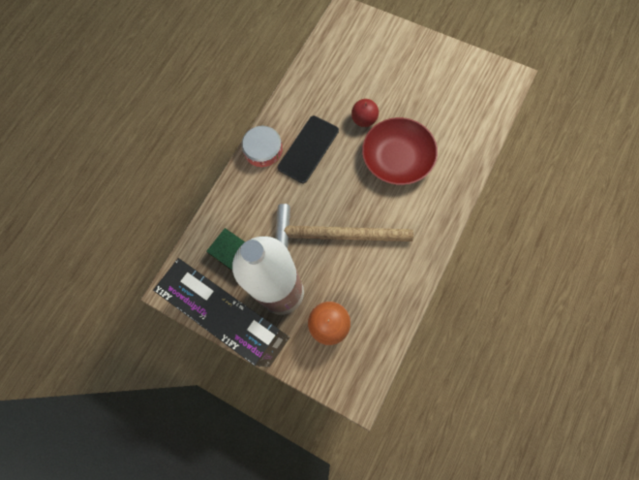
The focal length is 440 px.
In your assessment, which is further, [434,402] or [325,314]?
[434,402]

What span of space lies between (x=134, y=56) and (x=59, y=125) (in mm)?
445

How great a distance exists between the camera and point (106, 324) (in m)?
1.641

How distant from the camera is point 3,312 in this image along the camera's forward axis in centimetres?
167.1

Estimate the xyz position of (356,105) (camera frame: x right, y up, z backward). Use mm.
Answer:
(79, 285, -935)

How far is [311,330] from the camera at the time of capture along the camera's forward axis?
2.620ft

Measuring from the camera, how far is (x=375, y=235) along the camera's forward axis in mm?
877

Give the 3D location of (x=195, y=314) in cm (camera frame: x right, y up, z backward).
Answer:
(-20.1, -12.0, -71.3)

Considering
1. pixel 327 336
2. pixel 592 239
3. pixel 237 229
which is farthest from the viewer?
pixel 592 239

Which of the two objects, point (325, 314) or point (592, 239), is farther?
point (592, 239)

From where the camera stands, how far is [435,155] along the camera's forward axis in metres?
0.917

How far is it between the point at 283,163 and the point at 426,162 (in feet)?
0.996

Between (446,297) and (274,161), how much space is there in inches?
37.39

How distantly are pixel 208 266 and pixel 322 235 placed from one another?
9.50 inches

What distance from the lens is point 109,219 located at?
5.781ft

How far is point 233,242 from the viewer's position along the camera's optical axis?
885 mm

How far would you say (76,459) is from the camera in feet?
2.005
